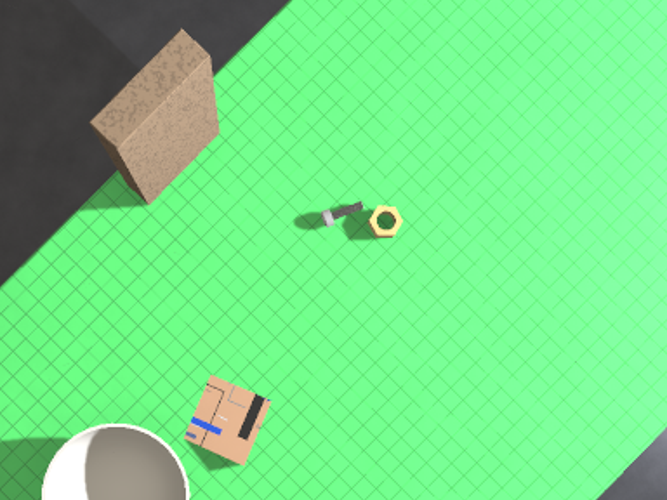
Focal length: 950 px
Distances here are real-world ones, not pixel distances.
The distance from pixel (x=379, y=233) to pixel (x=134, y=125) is 10.7 inches.
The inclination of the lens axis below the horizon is 80 degrees.
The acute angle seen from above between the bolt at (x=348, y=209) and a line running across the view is 22 degrees.
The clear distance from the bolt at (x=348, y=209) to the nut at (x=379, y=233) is 0.4 inches.
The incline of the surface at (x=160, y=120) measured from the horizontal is 90 degrees.
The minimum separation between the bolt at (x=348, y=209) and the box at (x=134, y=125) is 4.5 inches.
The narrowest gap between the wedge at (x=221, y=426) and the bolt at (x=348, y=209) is 6.3 inches.
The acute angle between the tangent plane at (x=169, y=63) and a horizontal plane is 0 degrees.
